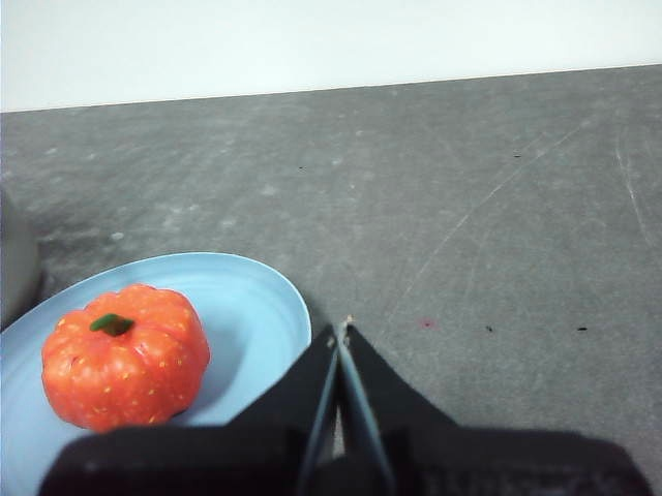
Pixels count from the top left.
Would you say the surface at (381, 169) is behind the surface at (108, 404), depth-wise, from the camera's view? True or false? true
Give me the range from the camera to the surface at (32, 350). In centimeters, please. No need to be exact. 30
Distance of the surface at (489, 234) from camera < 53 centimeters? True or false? true
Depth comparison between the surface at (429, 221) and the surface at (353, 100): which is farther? surface at (353, 100)
